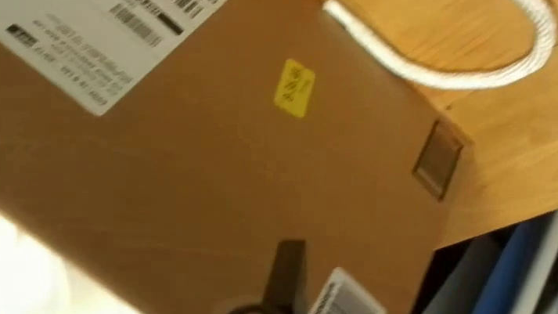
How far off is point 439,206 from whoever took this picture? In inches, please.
18.5 in from the camera.
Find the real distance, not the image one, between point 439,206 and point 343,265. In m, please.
~0.125 m
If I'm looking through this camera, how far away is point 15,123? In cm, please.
Looks like 32.2 cm.
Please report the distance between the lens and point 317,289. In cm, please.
I'd say 36.9 cm.
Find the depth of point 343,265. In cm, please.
38.9 cm from the camera.
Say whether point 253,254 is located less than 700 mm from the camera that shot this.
yes
